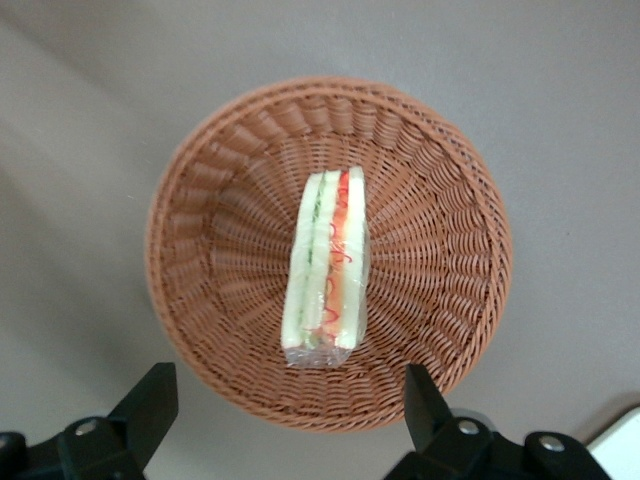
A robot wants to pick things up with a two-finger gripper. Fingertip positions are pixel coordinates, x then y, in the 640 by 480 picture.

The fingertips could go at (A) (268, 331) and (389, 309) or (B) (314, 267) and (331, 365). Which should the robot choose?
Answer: A

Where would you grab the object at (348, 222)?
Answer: [[264, 283], [390, 294]]

